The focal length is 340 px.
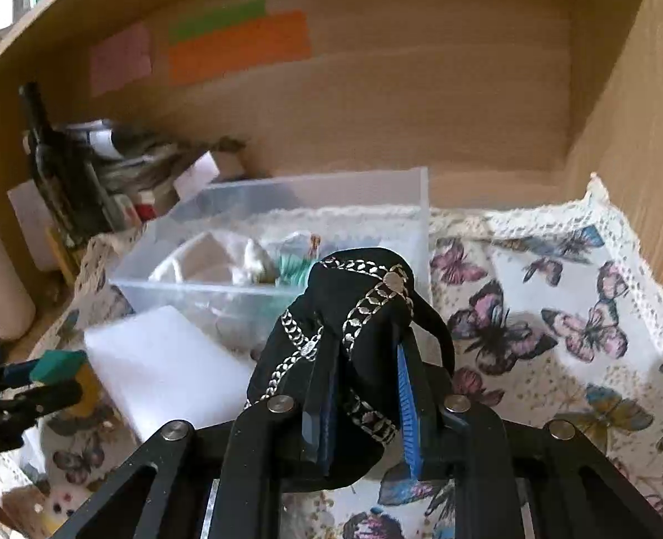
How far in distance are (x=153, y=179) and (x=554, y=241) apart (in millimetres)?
468

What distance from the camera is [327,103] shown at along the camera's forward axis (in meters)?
0.391

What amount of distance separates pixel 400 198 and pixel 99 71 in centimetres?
52.6

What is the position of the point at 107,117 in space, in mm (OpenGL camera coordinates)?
(-386, 248, -447)

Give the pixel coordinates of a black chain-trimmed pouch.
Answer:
[350, 310]

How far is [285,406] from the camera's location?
77 mm

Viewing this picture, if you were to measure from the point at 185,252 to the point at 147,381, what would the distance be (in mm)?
125

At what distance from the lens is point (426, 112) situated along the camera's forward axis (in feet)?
1.221

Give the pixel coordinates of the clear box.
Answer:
(272, 232)

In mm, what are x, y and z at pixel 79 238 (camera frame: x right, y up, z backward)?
(-325, 34, -351)

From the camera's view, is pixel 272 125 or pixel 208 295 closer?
pixel 208 295

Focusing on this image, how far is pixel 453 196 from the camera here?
1.406ft

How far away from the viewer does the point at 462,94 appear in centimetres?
34.8

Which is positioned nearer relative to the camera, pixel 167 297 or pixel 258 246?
pixel 167 297

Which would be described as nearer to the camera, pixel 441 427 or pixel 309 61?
pixel 441 427

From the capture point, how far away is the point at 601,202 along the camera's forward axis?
256 millimetres

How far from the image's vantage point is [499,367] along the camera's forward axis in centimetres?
21.0

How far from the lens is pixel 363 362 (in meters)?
0.101

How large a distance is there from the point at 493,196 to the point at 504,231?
0.381 feet
